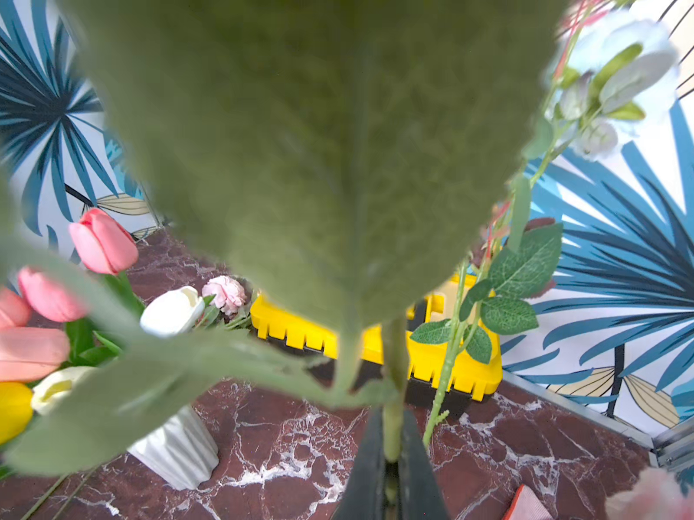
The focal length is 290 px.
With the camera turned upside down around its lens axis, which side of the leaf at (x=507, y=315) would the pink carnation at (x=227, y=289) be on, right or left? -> Right.
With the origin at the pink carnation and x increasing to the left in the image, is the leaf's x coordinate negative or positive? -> Negative.
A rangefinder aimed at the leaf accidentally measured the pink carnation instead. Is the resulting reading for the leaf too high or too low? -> Too high.
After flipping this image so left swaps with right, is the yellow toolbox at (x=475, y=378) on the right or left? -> Left.
